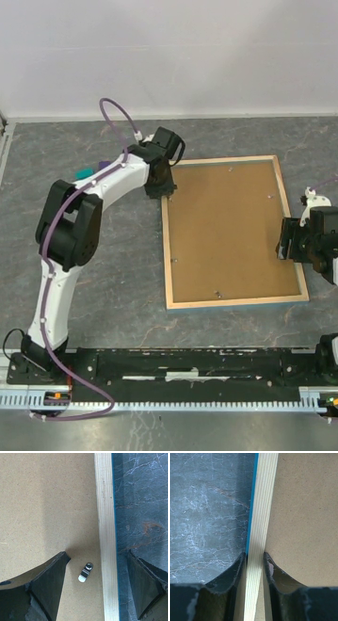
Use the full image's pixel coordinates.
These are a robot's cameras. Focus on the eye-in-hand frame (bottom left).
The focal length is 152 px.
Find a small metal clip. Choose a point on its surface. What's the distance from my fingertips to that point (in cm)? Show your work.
Where the fingertips would meet: pixel (96, 554), depth ≈ 15.0 cm
Small metal clip: pixel (84, 572), depth ≈ 15.9 cm
Ahead = object depth - fingertip depth = 15.9 - 15.0 = 0.9 cm
Right of the fingertips ≈ -1.2 cm
Down from the fingertips ≈ 1.9 cm
Distance = √(ahead² + right² + down²) = √(0.9² + (-1.2)² + 1.9²) = 2.4 cm
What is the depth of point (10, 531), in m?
0.163
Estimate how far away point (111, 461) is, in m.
0.133
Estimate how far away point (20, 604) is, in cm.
6.1
